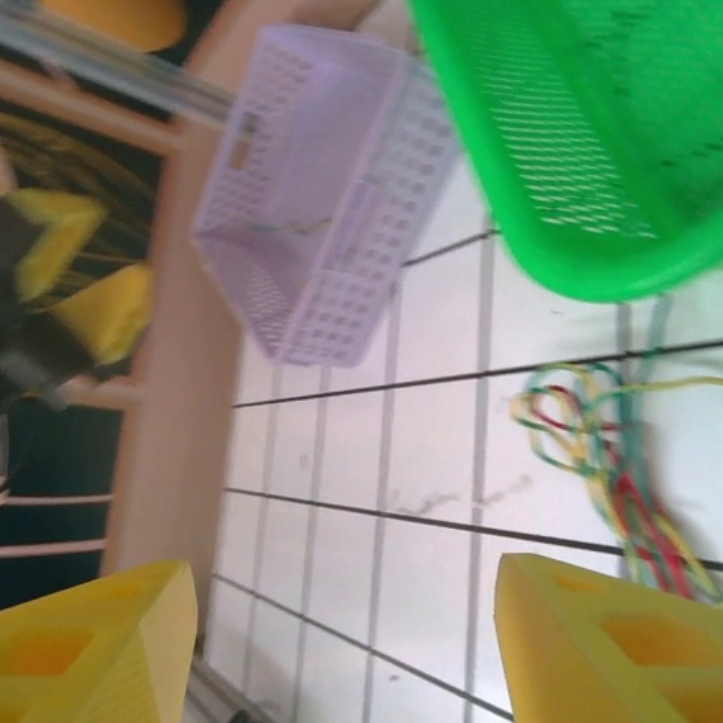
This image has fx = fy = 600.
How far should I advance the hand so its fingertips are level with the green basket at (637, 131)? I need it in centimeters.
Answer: 28
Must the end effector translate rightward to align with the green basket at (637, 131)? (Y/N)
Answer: Y
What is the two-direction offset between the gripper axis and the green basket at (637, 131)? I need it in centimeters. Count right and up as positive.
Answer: 16, 4
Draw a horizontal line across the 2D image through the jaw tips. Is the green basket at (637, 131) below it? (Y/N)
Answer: N
